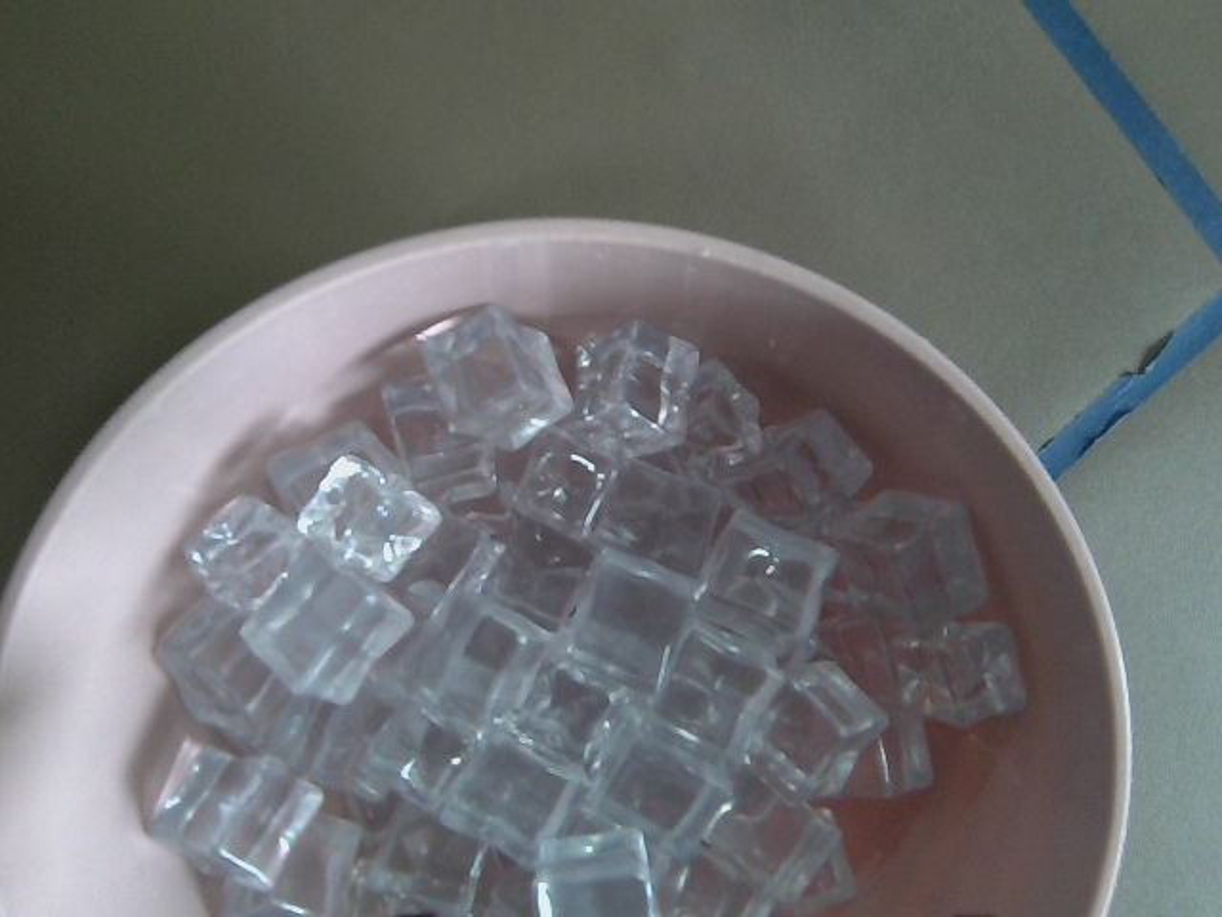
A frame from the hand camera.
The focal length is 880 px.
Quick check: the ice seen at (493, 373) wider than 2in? No.
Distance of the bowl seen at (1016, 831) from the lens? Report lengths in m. 0.182m.
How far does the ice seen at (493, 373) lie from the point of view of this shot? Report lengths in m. 0.177m.
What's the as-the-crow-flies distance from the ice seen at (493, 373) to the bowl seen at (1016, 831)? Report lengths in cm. 14.3cm.
